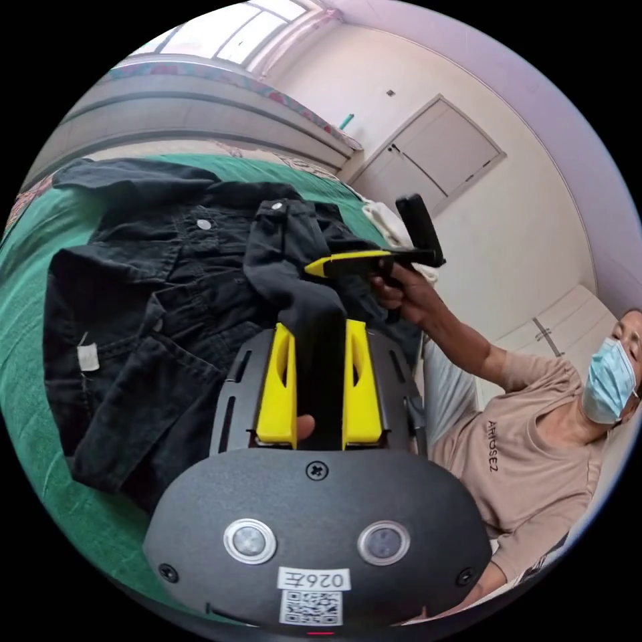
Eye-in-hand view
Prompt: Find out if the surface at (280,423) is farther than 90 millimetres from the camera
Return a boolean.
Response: false

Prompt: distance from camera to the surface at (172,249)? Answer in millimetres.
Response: 178

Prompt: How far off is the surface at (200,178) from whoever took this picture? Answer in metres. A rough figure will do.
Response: 0.24

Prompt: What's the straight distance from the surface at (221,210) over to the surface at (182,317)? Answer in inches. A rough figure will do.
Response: 8

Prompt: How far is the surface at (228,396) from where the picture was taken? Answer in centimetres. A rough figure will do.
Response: 7

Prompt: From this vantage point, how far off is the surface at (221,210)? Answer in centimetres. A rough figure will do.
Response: 25

